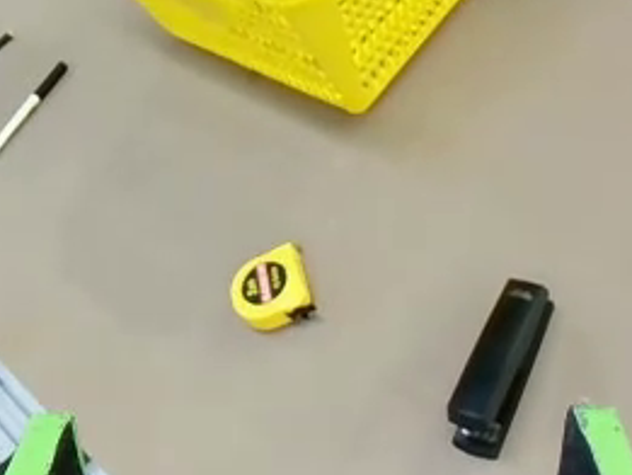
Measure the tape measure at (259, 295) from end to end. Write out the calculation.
Actual span ≈ 6.2 cm
Opposite edges: (234, 307), (307, 275)
Span in pixels = √((307 - 234)² + (307 - 275)²) = 80 px
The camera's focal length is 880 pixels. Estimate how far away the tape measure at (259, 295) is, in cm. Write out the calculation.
Depth = focal length · actual span / span in pixels = 880 · 6.2 / 80 = 68.2 cm
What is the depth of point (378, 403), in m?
0.601
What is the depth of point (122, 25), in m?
0.968
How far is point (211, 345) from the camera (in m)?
0.678
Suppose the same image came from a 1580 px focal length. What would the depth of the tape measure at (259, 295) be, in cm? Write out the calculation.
Depth = focal length · actual span / span in pixels = 1580 · 6.2 / 80 = 122.5 cm
